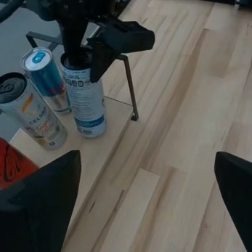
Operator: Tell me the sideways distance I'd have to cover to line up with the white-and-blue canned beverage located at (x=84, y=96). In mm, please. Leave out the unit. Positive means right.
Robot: -83
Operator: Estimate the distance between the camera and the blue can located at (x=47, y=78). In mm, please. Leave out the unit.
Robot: 389
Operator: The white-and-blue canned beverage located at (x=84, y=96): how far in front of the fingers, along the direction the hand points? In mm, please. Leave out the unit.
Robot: 250
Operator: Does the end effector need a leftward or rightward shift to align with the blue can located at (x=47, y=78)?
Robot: left
